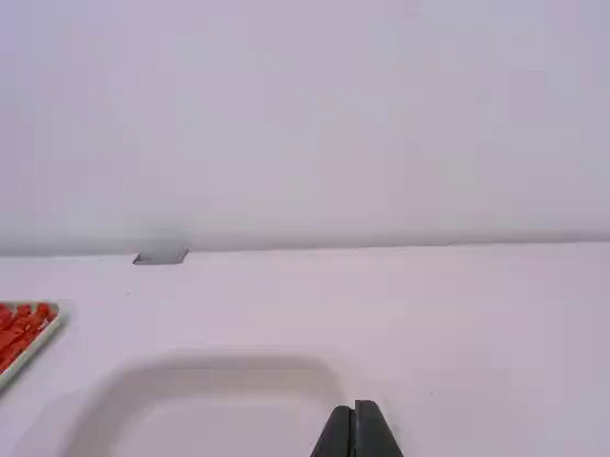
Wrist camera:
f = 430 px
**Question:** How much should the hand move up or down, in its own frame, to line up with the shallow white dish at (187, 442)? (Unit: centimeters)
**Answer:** 18cm down.

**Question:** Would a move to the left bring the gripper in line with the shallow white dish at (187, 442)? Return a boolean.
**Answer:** True

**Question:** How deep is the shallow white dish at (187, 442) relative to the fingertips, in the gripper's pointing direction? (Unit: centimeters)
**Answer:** Approx. 16cm.

